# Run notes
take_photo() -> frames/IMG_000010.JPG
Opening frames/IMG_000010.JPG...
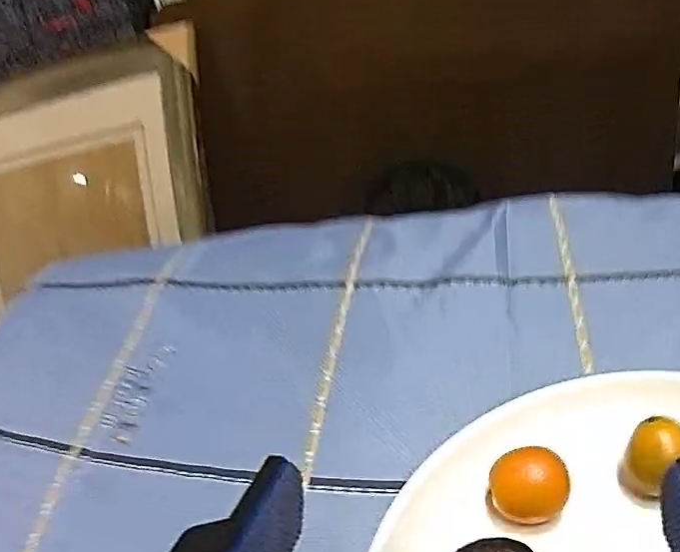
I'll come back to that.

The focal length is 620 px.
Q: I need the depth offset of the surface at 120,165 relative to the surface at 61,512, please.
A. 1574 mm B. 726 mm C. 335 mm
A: B
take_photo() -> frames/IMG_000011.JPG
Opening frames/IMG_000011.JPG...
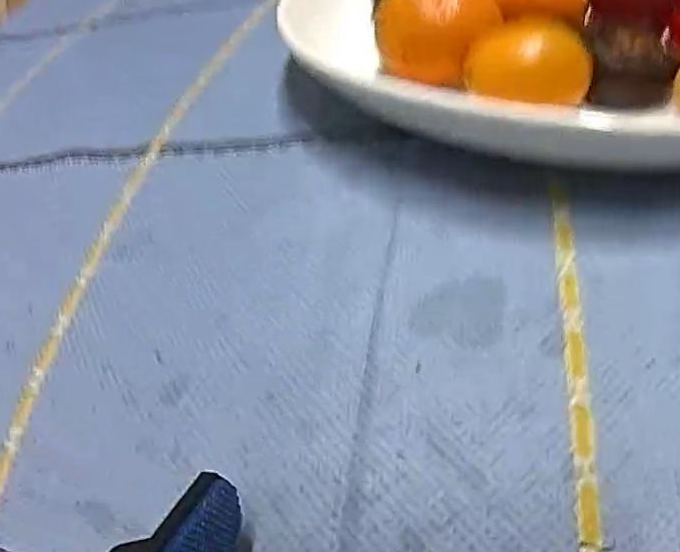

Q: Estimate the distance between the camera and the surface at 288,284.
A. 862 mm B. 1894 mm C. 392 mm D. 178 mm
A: D
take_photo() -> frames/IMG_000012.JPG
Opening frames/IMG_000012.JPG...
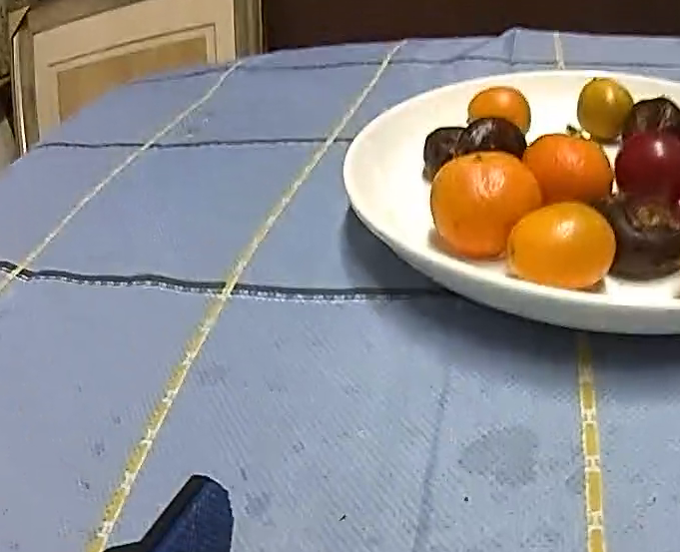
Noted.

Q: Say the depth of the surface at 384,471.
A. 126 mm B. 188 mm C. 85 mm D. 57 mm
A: B
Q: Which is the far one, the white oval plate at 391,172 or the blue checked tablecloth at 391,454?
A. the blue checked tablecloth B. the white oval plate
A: B
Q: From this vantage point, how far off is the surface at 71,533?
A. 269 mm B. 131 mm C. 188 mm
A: C
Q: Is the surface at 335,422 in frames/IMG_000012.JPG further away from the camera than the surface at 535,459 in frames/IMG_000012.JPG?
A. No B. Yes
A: B
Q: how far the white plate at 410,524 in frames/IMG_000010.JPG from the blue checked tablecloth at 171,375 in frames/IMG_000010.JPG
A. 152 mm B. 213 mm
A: B
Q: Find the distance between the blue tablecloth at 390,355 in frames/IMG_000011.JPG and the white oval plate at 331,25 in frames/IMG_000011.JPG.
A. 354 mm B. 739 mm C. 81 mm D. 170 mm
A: D
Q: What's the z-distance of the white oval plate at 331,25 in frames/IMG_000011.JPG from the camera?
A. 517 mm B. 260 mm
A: B
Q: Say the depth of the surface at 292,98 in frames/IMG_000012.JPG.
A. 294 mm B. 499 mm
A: B
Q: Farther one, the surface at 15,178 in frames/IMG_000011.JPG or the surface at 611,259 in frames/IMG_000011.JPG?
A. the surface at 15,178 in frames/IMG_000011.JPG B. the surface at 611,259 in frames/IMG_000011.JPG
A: A
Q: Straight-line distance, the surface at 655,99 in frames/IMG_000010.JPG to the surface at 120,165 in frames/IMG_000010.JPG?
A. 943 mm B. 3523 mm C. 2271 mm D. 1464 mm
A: A
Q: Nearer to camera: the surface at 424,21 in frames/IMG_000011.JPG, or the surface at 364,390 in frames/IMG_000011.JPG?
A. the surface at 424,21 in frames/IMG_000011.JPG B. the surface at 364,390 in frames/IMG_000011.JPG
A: B
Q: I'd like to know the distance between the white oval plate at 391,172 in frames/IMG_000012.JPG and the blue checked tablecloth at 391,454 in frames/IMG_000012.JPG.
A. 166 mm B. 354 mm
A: A
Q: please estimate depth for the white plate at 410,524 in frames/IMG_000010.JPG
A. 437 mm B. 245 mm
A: B
